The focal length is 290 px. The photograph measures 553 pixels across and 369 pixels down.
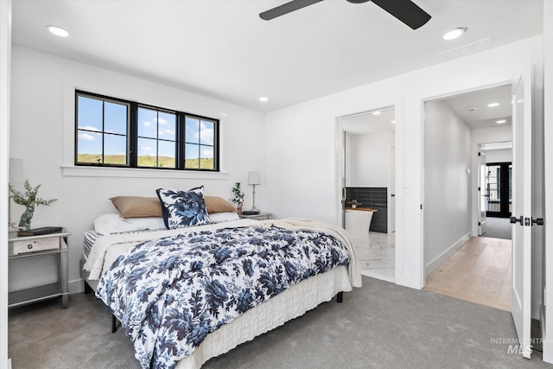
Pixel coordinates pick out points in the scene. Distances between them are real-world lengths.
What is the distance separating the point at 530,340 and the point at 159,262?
8.59 feet

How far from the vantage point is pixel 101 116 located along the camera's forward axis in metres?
3.40

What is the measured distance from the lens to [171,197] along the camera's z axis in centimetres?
316

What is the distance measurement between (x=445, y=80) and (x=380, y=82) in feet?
2.49

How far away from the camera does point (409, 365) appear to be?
6.06 feet

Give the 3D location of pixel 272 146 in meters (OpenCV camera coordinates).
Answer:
(-0.07, -0.68, 5.09)

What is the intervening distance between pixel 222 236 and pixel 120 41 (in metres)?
2.08

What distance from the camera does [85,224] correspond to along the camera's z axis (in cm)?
316

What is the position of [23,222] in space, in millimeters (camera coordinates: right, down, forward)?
(-2284, 344, 2578)

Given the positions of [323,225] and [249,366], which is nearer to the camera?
[249,366]

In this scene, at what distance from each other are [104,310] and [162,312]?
158 cm

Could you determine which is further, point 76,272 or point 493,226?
point 493,226

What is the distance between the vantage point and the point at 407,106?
11.1 feet

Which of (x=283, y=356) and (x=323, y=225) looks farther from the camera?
(x=323, y=225)

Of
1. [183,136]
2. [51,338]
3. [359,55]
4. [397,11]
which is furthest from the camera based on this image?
[183,136]

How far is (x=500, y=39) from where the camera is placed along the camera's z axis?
263 centimetres

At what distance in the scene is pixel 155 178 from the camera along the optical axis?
3.76 m

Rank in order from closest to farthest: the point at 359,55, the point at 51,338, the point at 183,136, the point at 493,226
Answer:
the point at 51,338 < the point at 359,55 < the point at 183,136 < the point at 493,226

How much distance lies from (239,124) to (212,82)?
1.13m

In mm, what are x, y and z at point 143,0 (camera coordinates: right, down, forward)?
(-976, -1354, 2100)

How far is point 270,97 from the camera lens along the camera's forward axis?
14.2 ft

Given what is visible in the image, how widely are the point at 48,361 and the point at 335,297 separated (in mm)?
2337

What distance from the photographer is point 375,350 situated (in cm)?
201
